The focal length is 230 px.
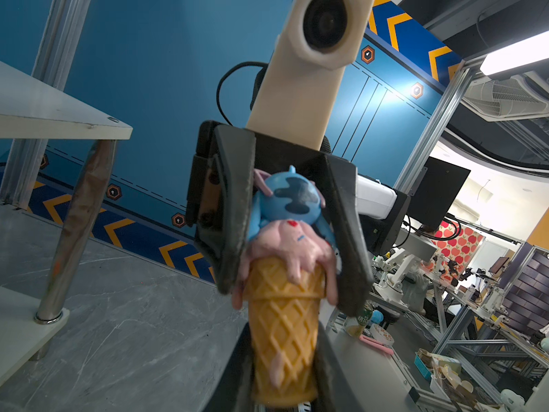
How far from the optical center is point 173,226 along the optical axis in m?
0.739

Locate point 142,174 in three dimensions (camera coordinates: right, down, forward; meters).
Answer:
(-0.387, -0.088, 0.696)

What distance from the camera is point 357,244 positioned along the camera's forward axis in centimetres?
8.4

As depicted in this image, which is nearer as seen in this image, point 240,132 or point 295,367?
point 295,367

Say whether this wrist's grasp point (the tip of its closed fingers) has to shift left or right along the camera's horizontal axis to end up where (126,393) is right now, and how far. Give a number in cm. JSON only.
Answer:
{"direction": "left", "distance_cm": 23.1}

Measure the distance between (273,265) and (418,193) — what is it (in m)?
0.958

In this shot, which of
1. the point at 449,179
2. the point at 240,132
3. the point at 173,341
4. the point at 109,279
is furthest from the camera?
the point at 449,179

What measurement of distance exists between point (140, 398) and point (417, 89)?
0.953m

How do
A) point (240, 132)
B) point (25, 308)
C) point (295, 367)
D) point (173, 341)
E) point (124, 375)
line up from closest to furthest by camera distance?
point (295, 367) < point (240, 132) < point (25, 308) < point (124, 375) < point (173, 341)

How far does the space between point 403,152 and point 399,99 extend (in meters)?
0.154

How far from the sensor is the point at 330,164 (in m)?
0.122

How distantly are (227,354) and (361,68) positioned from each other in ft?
2.589

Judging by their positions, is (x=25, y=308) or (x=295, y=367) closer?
(x=295, y=367)

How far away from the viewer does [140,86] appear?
643 millimetres

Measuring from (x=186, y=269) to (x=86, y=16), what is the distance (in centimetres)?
69.5

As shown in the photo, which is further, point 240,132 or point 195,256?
point 195,256

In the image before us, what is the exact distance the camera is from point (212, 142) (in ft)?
0.435

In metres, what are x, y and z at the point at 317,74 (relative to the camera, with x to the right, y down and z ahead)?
(0.024, -0.068, 0.124)

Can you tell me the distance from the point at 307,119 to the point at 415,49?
2.484 feet

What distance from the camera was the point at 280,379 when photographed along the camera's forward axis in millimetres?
67

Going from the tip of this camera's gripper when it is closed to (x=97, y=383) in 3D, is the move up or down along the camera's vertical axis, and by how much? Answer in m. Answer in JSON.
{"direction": "down", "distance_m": 0.203}

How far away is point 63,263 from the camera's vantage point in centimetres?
32.6

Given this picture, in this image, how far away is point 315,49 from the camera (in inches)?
4.46

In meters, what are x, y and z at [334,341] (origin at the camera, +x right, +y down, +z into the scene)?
(0.195, 0.407, 0.742)

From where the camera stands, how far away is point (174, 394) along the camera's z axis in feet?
1.323

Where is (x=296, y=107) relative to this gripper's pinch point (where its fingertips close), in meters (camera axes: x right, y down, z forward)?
(0.010, -0.102, 0.037)

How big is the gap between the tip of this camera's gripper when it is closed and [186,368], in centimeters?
46.2
